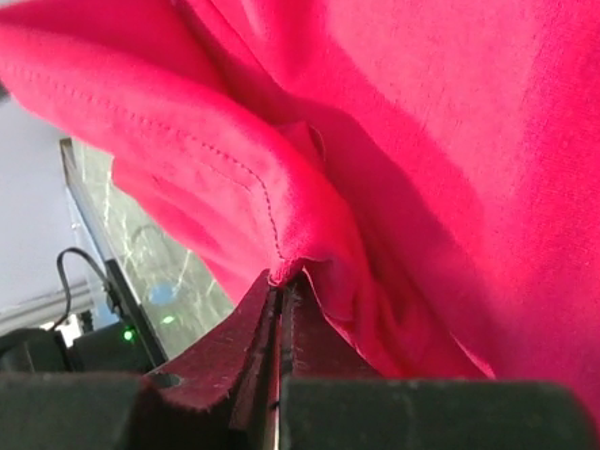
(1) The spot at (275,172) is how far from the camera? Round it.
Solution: 0.14 m
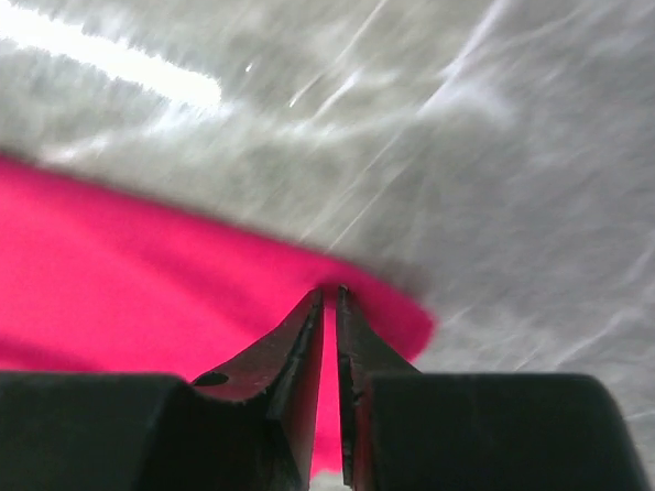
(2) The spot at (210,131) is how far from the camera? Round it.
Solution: 0.12 m
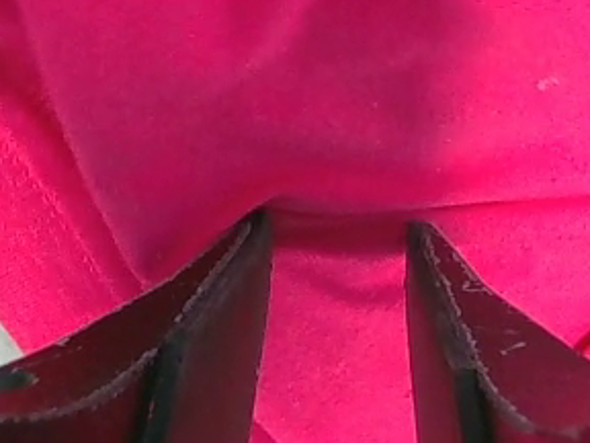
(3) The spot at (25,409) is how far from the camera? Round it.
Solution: 0.07 m
